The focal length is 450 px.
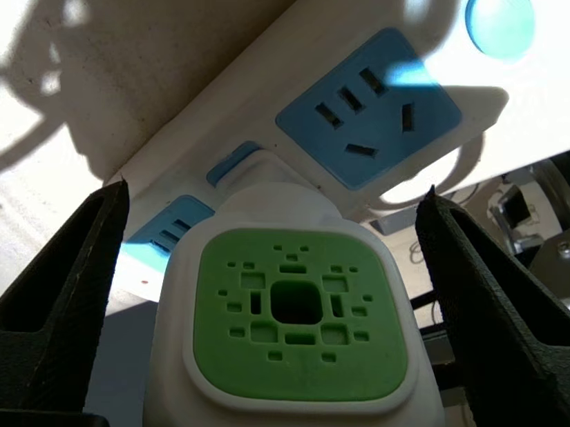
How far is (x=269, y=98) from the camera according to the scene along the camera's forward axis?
123 millimetres

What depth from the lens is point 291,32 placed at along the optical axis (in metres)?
0.119

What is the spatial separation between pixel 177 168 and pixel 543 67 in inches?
4.81

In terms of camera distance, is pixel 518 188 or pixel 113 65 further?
pixel 518 188

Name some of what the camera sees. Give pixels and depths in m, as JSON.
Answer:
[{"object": "power strip", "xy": [556, 82], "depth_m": 0.159}]

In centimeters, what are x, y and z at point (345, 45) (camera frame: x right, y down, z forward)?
(1.5, -4.3, 11.7)

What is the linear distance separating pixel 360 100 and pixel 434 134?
0.028m

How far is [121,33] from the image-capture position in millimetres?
122

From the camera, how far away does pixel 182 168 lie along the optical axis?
0.135 meters

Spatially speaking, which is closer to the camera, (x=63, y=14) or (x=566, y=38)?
(x=63, y=14)

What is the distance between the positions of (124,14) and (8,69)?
4.0cm

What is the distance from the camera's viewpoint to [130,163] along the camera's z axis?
5.91 inches

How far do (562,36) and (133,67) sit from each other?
13.1 centimetres

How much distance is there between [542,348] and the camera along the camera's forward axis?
8.7 cm

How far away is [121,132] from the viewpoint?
0.146m

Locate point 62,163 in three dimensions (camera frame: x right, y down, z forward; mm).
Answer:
(-79, -18, 152)

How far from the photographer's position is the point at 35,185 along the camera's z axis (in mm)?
158

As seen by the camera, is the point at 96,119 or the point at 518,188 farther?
the point at 518,188
